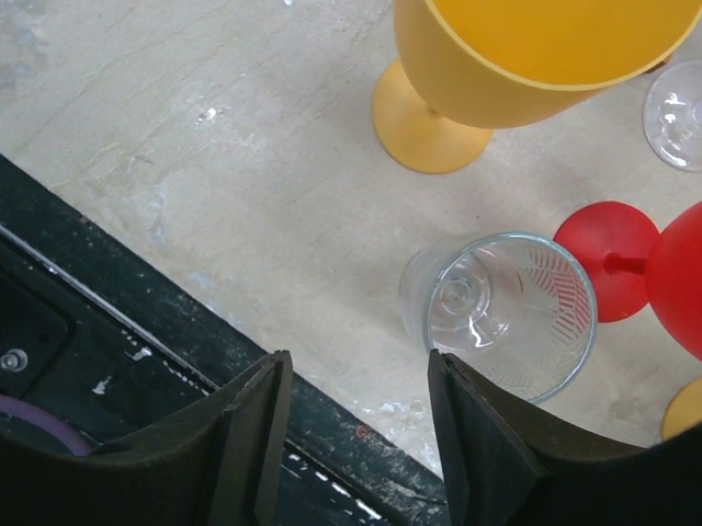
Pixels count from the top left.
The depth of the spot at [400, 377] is 29.0 centimeters.
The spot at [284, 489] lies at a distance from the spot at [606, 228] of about 25.2 centimeters.
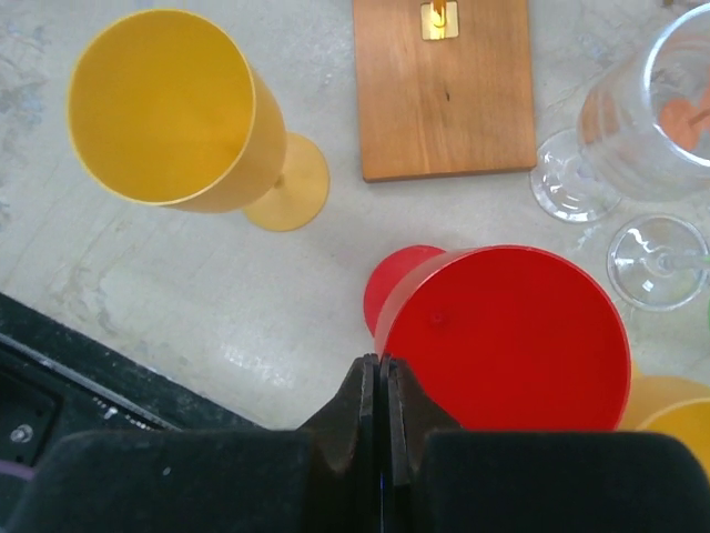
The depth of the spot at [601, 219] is 33.1 centimeters.
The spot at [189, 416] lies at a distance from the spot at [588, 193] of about 34.3 centimeters.
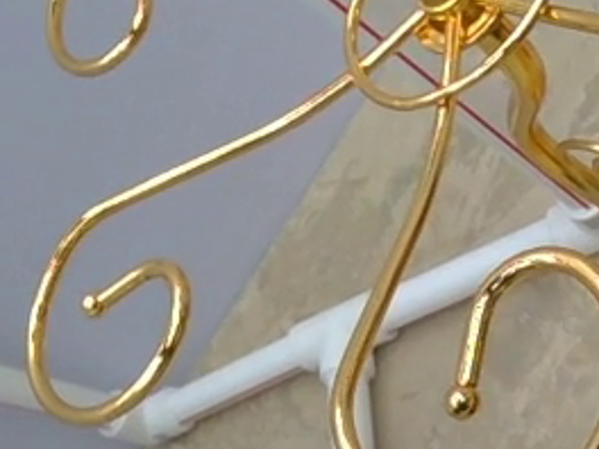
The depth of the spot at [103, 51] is 62.7 centimeters.
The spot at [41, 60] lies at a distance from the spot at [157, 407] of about 23.8 centimeters.
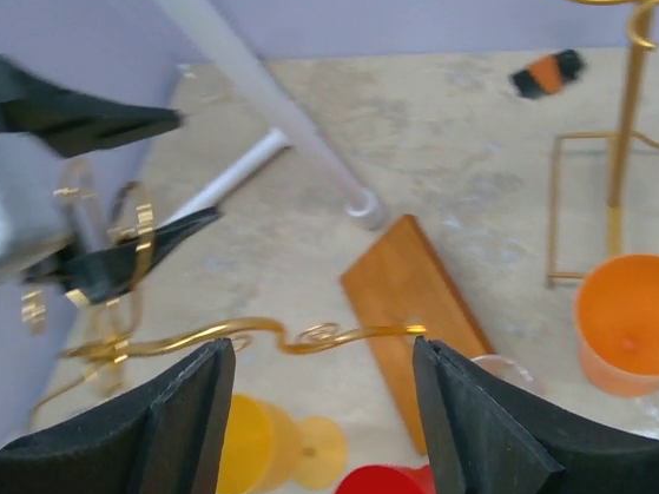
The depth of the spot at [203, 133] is 80.9 centimeters.
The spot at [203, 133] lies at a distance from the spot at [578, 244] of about 56.7 centimeters.
